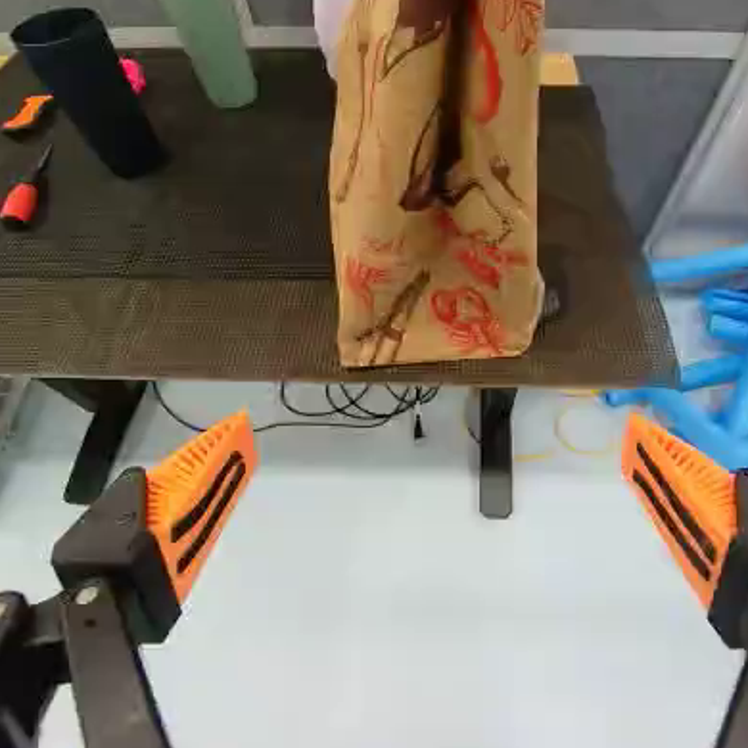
Is the dark cup at [93, 94] closer to the image's right edge than to its left edge?
Answer: No
If arms enter from the left and right edges of the photo and the nearer arm always does the grasp, should the left arm take the dark cup at [93, 94]?
Answer: Yes
